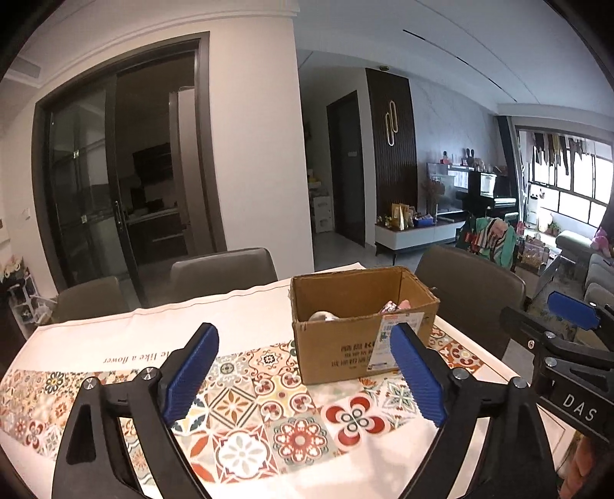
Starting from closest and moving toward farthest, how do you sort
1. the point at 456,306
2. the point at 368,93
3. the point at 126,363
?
1. the point at 126,363
2. the point at 456,306
3. the point at 368,93

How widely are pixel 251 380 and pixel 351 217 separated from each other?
3.154 m

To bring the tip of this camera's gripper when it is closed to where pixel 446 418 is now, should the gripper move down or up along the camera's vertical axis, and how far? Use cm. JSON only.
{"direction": "down", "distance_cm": 1.8}

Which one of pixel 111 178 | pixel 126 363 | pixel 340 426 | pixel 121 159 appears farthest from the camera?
pixel 121 159

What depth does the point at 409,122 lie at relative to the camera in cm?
234.6

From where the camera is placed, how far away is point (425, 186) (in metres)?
2.628

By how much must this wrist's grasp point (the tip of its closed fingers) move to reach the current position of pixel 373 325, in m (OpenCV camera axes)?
(0.100, 0.058, 0.193)

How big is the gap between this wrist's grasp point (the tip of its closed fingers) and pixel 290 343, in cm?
38.5

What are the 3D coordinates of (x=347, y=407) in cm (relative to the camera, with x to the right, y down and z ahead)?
(6.9, 23.5, 32.4)

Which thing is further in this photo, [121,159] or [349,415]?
[121,159]

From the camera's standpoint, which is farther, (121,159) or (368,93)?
(121,159)

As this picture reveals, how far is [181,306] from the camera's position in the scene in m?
0.654

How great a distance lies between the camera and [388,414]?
0.297 m

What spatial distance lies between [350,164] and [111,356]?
10.649 ft

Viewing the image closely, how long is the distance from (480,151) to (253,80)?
150.77 inches

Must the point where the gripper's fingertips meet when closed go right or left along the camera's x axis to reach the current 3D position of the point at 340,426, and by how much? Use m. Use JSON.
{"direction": "right", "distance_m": 0.055}

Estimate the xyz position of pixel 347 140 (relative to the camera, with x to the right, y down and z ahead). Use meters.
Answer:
(0.598, -1.675, 2.930)

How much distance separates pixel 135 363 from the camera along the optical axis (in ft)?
1.351

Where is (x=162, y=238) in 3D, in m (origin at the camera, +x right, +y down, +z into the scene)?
(-2.063, -0.331, 2.976)

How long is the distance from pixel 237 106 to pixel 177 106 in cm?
51.4

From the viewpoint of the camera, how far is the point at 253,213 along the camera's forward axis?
145.7 cm

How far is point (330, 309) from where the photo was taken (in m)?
0.474

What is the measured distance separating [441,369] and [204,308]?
66.2 centimetres

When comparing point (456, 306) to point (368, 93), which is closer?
point (456, 306)

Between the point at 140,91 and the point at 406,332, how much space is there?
240.1 centimetres

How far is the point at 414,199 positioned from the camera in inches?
107.12

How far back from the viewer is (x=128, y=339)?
494 mm
